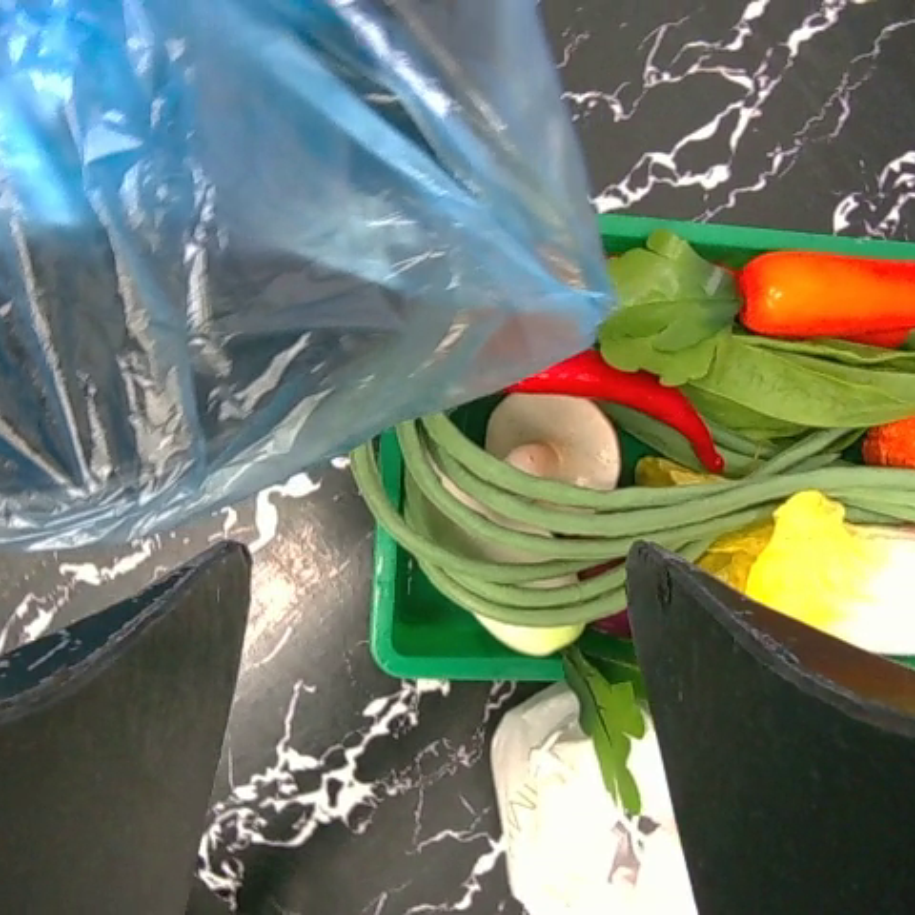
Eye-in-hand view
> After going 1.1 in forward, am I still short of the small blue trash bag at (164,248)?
Yep
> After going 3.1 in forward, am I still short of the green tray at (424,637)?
Yep
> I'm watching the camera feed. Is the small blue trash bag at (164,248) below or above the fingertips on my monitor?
The small blue trash bag at (164,248) appears above the fingertips in the photo.
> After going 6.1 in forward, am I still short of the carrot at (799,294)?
Yep
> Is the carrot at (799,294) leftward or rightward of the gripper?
For the carrot at (799,294), it's right.
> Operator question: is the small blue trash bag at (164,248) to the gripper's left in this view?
Yep
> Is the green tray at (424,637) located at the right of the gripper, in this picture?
Nope
